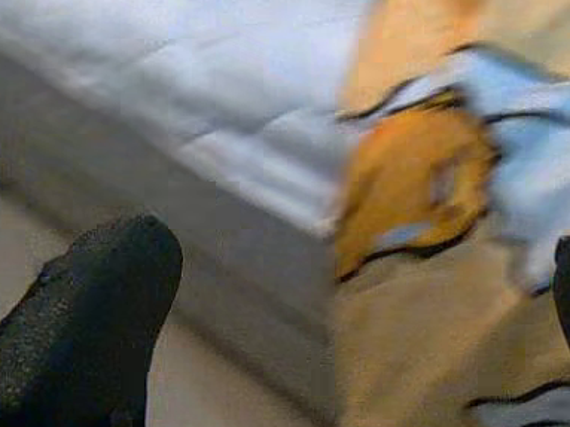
Operator: Say whether pixel (285, 64) is located less than 11 inches from the camera that shot this.
Robot: no
Operator: Say whether pixel (24, 6) is located less than 21 inches from the camera that shot this.
Robot: no
Operator: Say whether pixel (377, 55) is located less than 12 inches from the camera that shot this.
Robot: no
Operator: Say whether pixel (377, 67) is located less than 11 inches from the camera that shot this.
Robot: no
Operator: Say whether pixel (478, 267) is located less than 9 inches from the camera that shot this.
Robot: no
